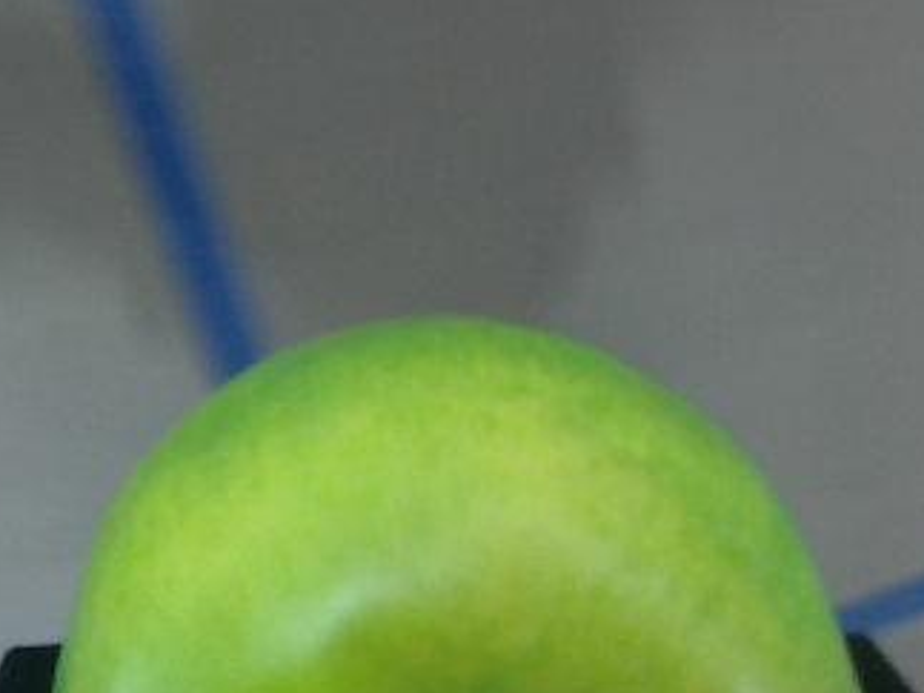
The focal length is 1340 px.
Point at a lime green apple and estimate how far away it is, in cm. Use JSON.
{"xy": [450, 614], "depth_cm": 12.3}
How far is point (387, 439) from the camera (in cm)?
13.2
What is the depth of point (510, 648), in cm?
12.2
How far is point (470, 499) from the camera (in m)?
0.127
